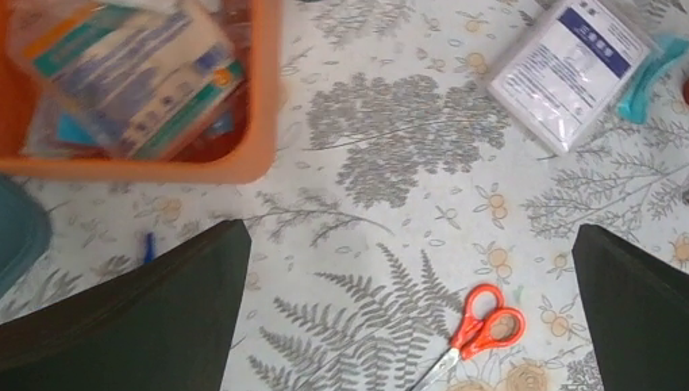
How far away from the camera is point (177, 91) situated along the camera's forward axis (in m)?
0.326

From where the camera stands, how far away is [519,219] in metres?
0.374

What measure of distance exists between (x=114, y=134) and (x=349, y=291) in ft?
0.532

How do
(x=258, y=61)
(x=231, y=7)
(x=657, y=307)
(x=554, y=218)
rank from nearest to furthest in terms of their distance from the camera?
1. (x=657, y=307)
2. (x=258, y=61)
3. (x=231, y=7)
4. (x=554, y=218)

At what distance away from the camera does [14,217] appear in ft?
1.213

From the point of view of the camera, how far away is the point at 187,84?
0.327 m

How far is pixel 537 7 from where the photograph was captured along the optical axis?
38.4 centimetres

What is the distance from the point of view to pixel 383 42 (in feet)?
1.251

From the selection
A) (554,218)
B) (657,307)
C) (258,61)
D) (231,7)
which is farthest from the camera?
(554,218)

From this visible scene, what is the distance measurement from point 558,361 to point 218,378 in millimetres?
297

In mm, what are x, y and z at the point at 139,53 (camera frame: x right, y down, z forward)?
(-110, -78, 329)

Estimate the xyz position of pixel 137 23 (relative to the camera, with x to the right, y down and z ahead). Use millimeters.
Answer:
(-113, -95, 331)

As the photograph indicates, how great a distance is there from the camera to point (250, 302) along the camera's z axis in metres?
0.369

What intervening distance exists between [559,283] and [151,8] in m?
0.298

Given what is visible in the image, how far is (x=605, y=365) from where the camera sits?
121mm

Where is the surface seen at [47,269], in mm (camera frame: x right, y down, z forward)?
(-173, 43, 369)

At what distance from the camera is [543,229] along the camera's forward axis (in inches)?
14.73

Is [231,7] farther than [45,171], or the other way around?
[231,7]

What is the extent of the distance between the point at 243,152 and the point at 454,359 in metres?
0.198

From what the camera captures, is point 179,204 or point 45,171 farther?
point 179,204

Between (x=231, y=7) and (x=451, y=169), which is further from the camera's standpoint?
(x=451, y=169)
